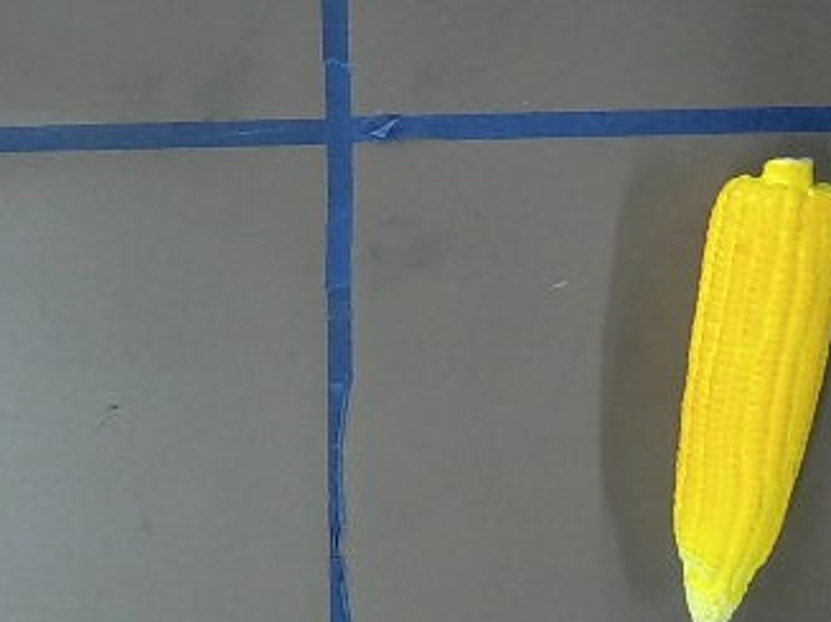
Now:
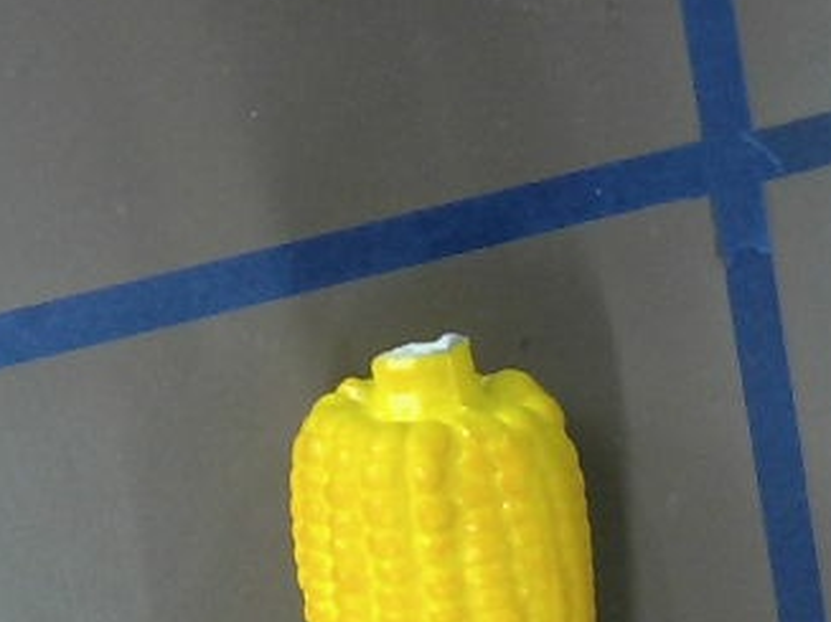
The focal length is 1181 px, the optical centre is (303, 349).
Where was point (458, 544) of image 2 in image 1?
[799, 239]
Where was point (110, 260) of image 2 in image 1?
[642, 97]
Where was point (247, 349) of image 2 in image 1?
[693, 154]
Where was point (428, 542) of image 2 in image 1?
[787, 234]
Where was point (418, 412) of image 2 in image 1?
[788, 183]
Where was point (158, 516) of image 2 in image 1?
[628, 227]
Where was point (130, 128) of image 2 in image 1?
[669, 38]
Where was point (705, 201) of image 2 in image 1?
out of view
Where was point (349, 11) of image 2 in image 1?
[782, 6]
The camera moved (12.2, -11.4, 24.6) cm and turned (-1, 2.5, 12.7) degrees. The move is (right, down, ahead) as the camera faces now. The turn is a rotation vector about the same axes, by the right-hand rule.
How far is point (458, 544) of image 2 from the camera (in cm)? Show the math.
Same point in image 1: (799, 239)
Lens distortion: small
Corrected for the turn = (799, 239) rotated by (1, -2.5, -12.7) degrees = (703, 121)
Disparity in y = 121 - 544 = -423 px
Pixels from centre = 121 - 349 = -228 px
Depth = (focal length * move down - pixels from centre * move ahead) / disparity = (1181 * (-11.4) - (-228) * 24.6) / (-423) = (-13463.4 - (-5608.8)) / (-423) = -7854.6 / (-423) = 18.6 cm
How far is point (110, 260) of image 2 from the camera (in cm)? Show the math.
Same point in image 1: (642, 97)
Lens distortion: small
Corrected for the turn = (642, 97) rotated by (1, -2.5, -12.7) degrees = (523, 16)
Disparity in x = 523 - 110 = 413 px
Pixels from centre = 523 - 303 = 220 px
Depth = (focal length * move right - pixels from centre * move ahead) / disparity = (1181 * 12.2 - 220 * 24.6) / 413 = (14408.2 - 5412) / 413 = 8996.2 / 413 = 21.8 cm
